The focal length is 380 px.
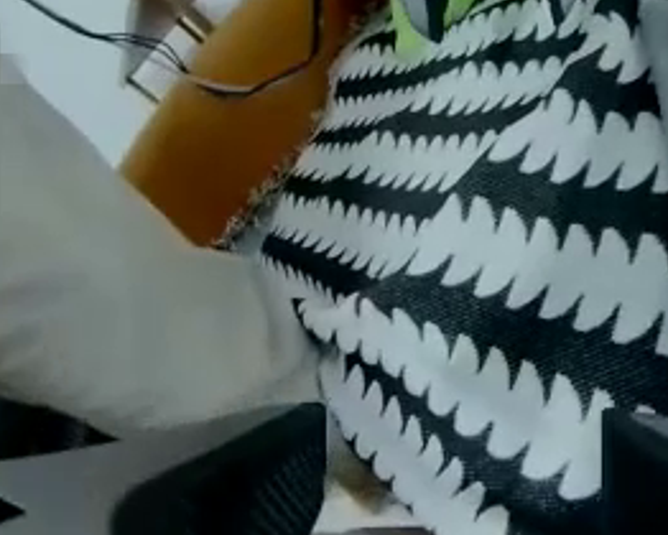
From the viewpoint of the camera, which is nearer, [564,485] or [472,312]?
[564,485]

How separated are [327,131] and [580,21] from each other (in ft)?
0.989

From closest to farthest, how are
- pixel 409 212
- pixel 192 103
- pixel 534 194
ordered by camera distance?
pixel 534 194 → pixel 409 212 → pixel 192 103

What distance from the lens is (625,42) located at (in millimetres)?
152

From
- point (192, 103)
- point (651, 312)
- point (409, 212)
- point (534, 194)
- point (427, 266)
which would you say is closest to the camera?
point (651, 312)

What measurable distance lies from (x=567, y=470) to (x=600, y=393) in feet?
0.111

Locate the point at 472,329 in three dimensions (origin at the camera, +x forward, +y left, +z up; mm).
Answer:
(183, -67, -33)

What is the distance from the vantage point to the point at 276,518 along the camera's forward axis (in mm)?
81

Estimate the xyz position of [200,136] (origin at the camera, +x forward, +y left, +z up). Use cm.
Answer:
(44.6, 16.1, 14.7)

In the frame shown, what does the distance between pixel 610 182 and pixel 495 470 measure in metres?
0.145

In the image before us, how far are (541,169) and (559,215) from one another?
0.030 metres

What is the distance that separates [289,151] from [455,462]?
0.401 m

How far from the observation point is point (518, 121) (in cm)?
21.1

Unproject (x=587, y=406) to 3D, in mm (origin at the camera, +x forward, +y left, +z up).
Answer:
(130, -97, -60)

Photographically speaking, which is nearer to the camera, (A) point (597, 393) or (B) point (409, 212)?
(A) point (597, 393)

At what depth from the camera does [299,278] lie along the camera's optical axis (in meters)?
0.362

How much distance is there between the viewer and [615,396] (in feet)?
0.399

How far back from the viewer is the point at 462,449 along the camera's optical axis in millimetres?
171

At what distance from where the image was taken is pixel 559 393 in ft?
0.462

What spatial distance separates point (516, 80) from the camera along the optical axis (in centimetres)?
22.4

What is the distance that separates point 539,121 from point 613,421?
6.98 inches

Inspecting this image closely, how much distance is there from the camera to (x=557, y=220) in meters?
0.165

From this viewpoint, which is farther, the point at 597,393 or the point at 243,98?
the point at 243,98
